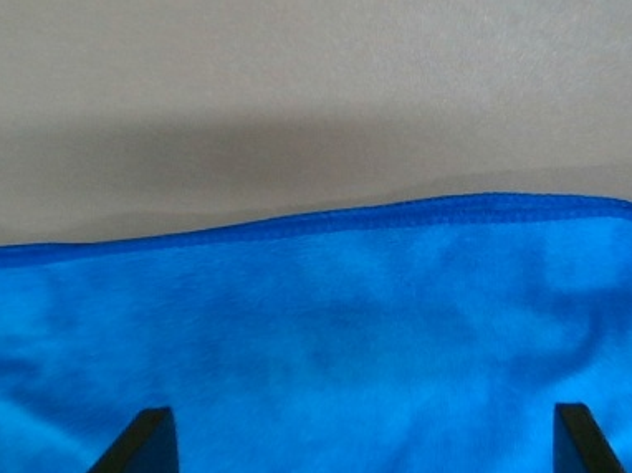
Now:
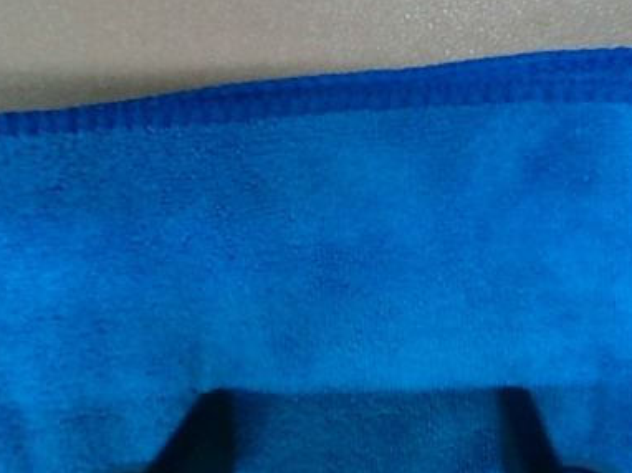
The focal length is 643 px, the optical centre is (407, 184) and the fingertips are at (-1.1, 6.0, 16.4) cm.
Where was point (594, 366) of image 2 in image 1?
[487, 365]
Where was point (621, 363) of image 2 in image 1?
[501, 362]
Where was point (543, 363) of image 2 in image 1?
[458, 363]
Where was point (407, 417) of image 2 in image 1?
[382, 395]
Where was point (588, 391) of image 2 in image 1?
[484, 379]
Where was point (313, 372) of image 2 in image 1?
[331, 371]
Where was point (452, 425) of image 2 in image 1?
[407, 400]
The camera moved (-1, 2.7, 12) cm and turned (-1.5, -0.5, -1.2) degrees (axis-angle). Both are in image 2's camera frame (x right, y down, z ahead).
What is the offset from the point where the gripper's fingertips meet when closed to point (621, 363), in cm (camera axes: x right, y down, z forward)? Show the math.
Same point in image 1: (501, 362)
Lens distortion: small
Without the rotation = (501, 362) rotated by (1.5, 0.5, 1.2) degrees = (503, 346)
Disparity in x = 503 − 621 = -118 px
Pixels from centre = 503 − 407 = 96 px
Depth = (focal length × move right − pixels from centre × move ahead) / disparity = (643 × (-1) − 96 × 12) / (-118) = (-643 − 1152) / (-118) = -1795 / (-118) = 15.2 cm
Right of the camera = (x − centre x) × depth / focal length = (621 − 407) × 15.2 / 643 = 5.1 cm
Down from the camera = (y − centre y) × depth / focal length = (363 − 184) × 15.2 / 643 = 4.2 cm
Offset = (right, down, depth) − fingertips = (5.1, 4.2, 15.2) − (-1.1, 6.0, 16.4) = (6.2, -1.8, -1.2) cm
Between the fingers? no
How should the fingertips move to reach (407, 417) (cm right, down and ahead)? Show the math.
Same point in image 1: (382, 395)
Lens distortion: small
Without the rotation = (382, 395) rotated by (1.5, 0.5, 1.2) degrees = (384, 376)
Disparity in y = 376 − 417 = -41 px
Pixels from centre = 376 − 184 = 192 px
Depth = (focal length × move down − pixels from centre × move ahead) / disparity = (643 × 2.7 − 192 × 12) / (-41) = (1736.1 − 2304) / (-41) = -567.9 / (-41) = 13.9 cm
Right of the camera = (x − centre x) × depth / focal length = (407 − 407) × 13.9 / 643 = 0.0 cm
Down from the camera = (y − centre y) × depth / focal length = (417 − 184) × 13.9 / 643 = 5.0 cm
Offset = (right, down, depth) − fingertips = (0.0, 5.0, 13.9) − (-1.1, 6.0, 16.4) = (1.1, -1.0, -2.5) cm
Between the fingers? maybe
